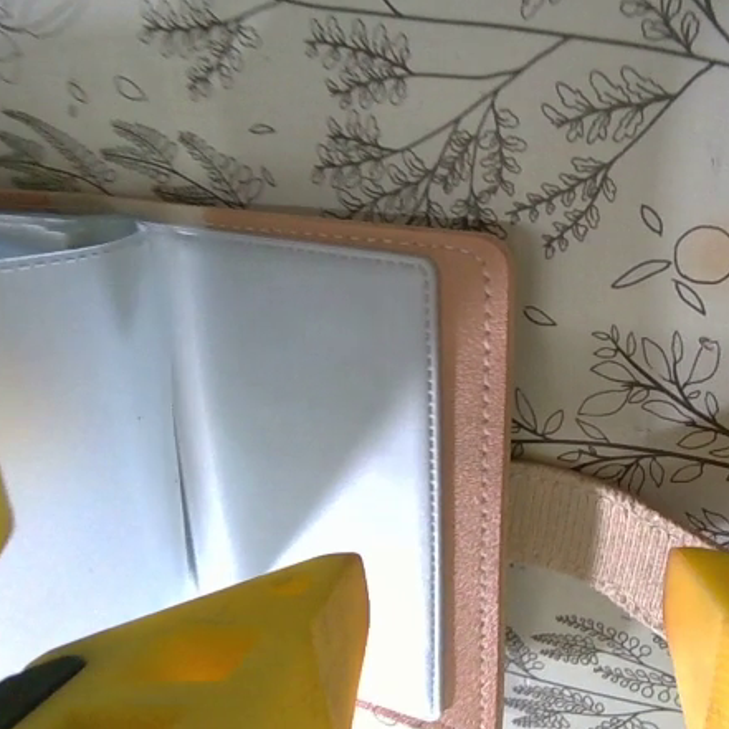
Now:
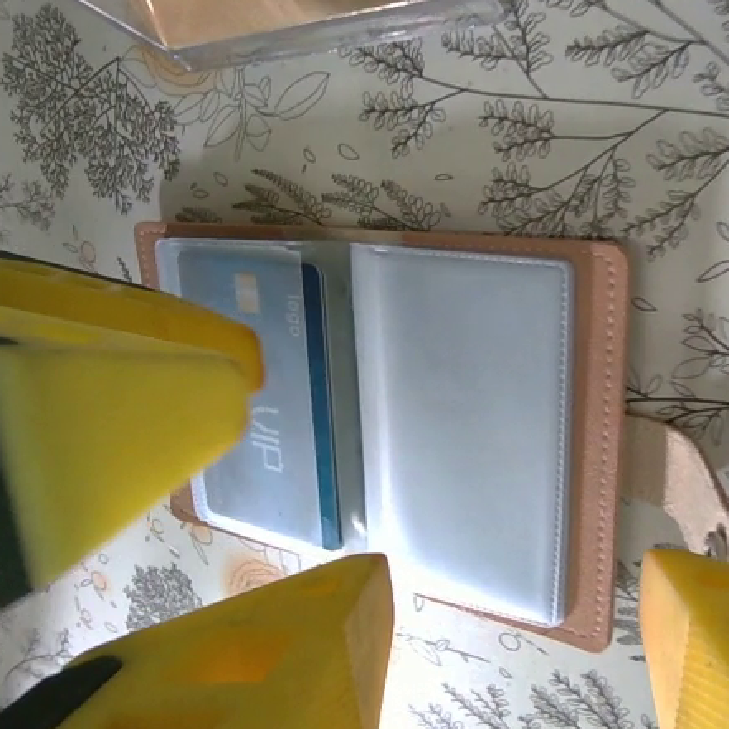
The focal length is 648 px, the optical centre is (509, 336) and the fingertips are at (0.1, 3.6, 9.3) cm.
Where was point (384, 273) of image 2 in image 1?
[194, 267]
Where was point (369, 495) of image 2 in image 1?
[197, 538]
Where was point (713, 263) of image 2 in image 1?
[634, 263]
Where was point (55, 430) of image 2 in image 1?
out of view
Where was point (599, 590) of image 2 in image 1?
[481, 680]
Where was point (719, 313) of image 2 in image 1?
[642, 332]
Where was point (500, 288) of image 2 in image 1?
[339, 292]
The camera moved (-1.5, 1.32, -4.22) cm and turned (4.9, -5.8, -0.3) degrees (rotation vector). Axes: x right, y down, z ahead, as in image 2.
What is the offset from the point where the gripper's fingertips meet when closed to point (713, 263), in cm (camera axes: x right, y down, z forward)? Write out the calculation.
Match in image 1: (634, 263)
Lens distortion: small
Corrected for the turn = (634, 263) rotated by (-4.9, 5.8, 0.3) degrees = (703, 318)
Shift in y = 318 - 263 = 55 px
Pixels from centre = 318 - 336 = -18 px
Depth = (focal length * move down - pixels from centre * move ahead) / shift = (648 * 1.32 - (-18) * (-4.22)) / 55 = (855.36 - 75.96) / 55 = 779.4 / 55 = 14.2 cm
Right of the camera = (x - centre x) * depth / focal length = (713 - 509) * 14.2 / 648 = 4.5 cm
Down from the camera = (y - centre y) * depth / focal length = (263 - 336) * 14.2 / 648 = -1.6 cm
Offset = (right, down, depth) - fingertips = (4.5, -1.6, 14.2) - (0.1, 3.6, 9.3) = (4.4, -5.2, 4.9) cm
Between the fingers? no
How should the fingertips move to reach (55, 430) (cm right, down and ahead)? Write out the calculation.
Match in image 1: out of view, so can't triangulate
Estimated depth ~ 8.9 cm
Right of the camera = (x - centre x) * depth / focal length = (55 - 509) * 8.9 / 648 = -6.2 cm
Down from the camera = (y - centre y) * depth / focal length = (430 - 336) * 8.9 / 648 = 1.3 cm
Offset = (right, down, depth) - fingertips = (-6.2, 1.3, 8.9) - (0.1, 3.6, 9.3) = (-6.3, -2.3, -0.4) cm
Between the fingers? no
